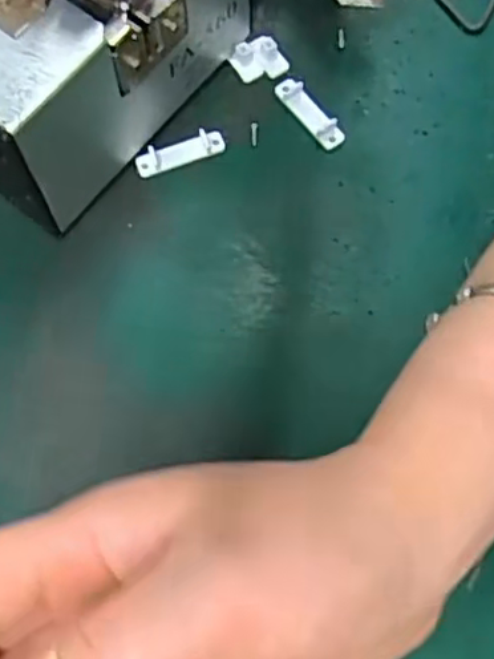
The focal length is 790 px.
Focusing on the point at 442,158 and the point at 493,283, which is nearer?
the point at 493,283

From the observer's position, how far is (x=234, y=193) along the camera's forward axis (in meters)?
0.318

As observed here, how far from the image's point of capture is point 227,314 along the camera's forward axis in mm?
302

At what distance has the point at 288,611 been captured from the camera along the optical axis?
169 mm

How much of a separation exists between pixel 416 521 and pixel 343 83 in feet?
0.673

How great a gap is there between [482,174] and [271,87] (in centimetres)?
9.3

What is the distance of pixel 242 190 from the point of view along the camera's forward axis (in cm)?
31.9

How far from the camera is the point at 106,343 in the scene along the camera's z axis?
11.56 inches

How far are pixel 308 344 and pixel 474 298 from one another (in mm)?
77

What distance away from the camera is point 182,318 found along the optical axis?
0.300 meters

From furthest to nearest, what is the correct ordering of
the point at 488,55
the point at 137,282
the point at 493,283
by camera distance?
the point at 488,55
the point at 137,282
the point at 493,283

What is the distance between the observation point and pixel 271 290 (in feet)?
1.004

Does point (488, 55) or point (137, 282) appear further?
point (488, 55)

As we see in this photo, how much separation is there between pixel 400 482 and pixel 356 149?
16.6cm

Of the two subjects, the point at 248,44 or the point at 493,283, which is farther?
the point at 248,44

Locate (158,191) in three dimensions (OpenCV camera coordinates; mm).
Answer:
(-36, -56, 317)

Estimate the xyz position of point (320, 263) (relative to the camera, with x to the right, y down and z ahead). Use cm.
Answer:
(2.9, -2.6, 31.1)

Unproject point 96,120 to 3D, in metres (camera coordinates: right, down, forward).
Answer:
(-0.060, -0.083, 0.305)

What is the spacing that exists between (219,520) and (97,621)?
3.2 centimetres

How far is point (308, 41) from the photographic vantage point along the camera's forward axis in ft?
1.113

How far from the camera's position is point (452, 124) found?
0.325 metres

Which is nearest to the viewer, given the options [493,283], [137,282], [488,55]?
[493,283]

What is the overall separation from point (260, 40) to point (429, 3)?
3.09 inches
